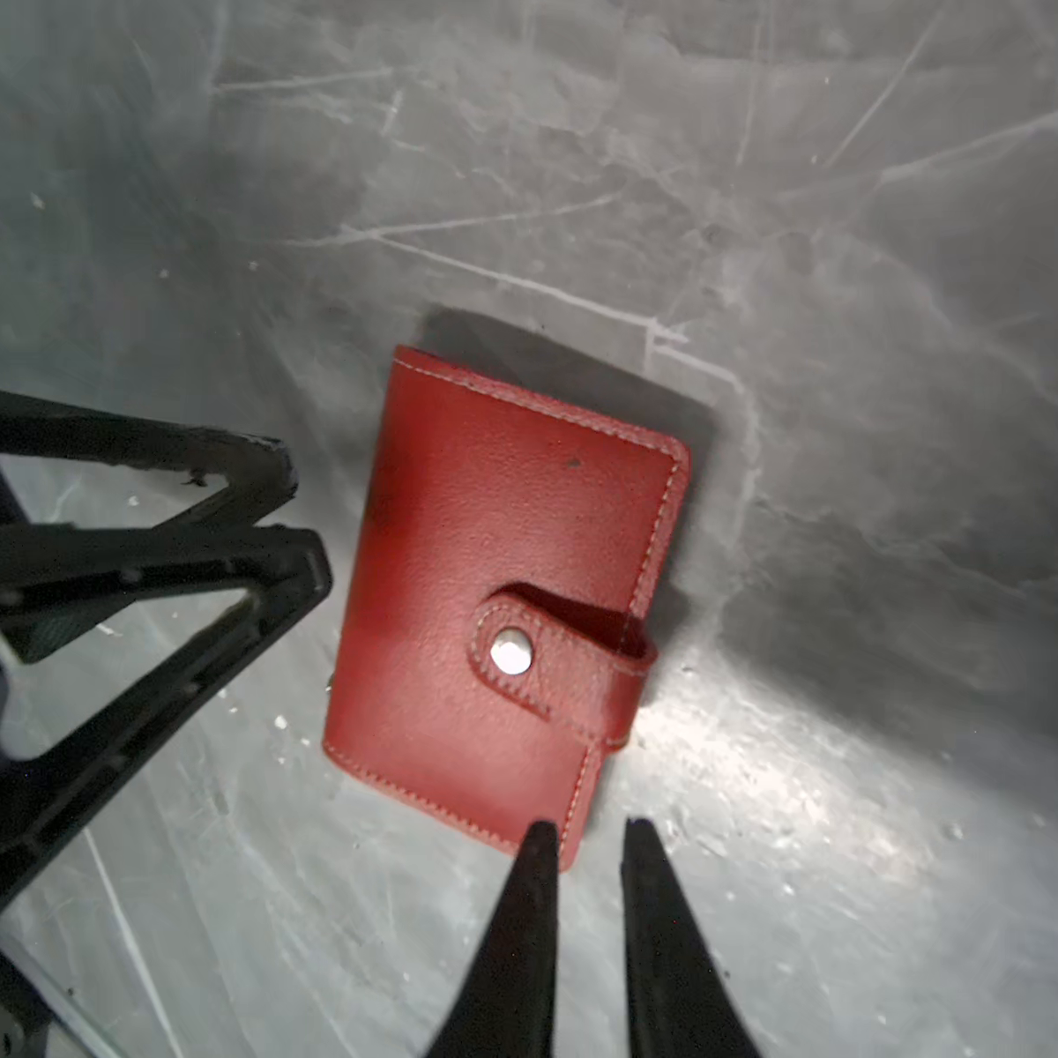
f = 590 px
width (the red card holder at <525, 497>) = 7.3 cm
the red card holder at <525, 497> distance from lens = 12.9 cm
